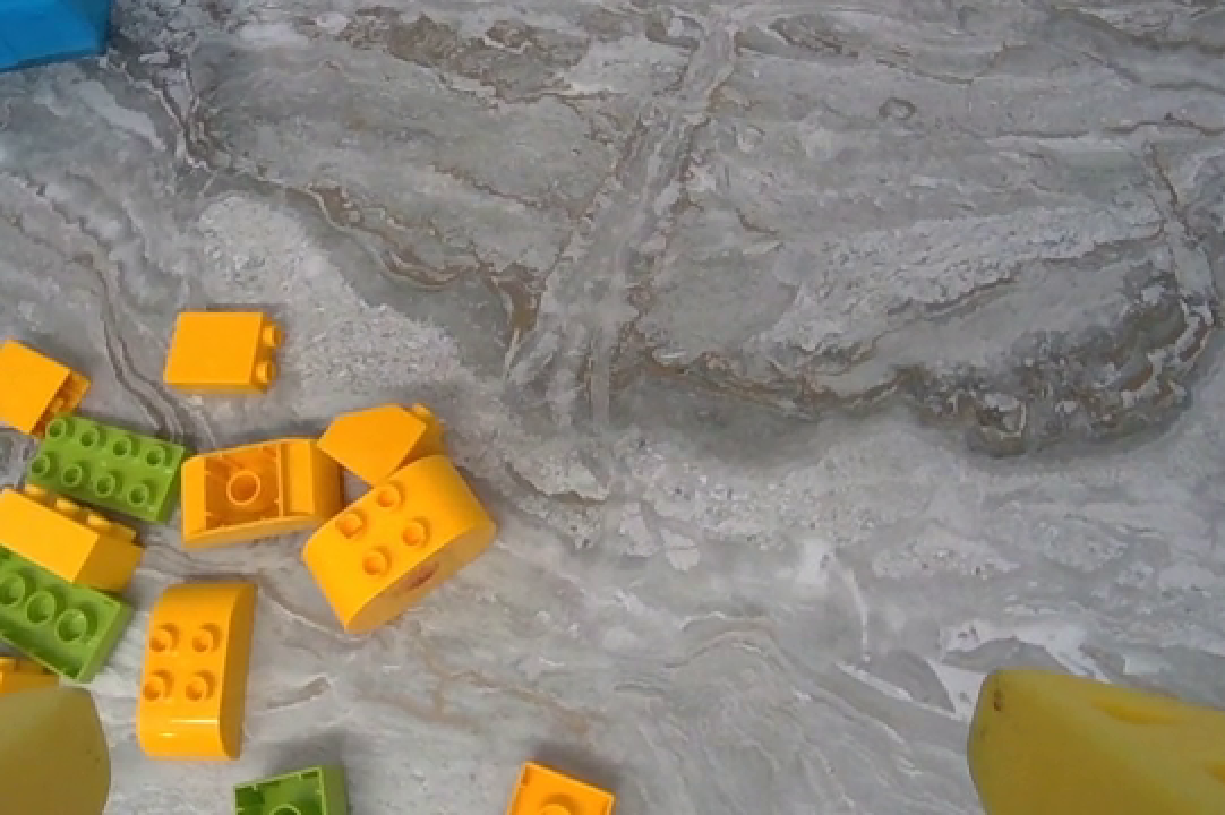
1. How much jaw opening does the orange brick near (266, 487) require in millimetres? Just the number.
36
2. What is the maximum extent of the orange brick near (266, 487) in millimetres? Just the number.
59
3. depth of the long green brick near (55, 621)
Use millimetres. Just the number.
337
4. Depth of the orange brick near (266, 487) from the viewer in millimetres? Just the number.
333
